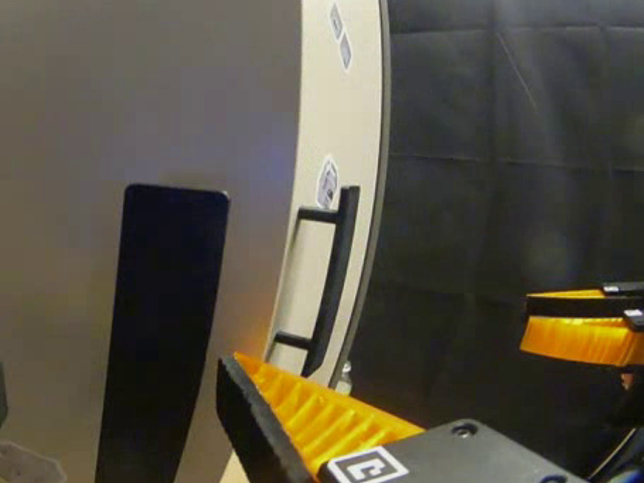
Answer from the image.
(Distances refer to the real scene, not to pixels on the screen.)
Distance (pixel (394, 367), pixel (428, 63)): 3.5 feet
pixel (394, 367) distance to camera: 4.8 feet
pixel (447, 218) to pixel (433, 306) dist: 1.0 feet
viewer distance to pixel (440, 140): 4.4 feet
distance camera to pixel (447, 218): 4.5 feet
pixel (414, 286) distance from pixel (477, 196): 1.2 feet
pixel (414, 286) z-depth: 4.7 feet
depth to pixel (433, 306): 4.6 feet
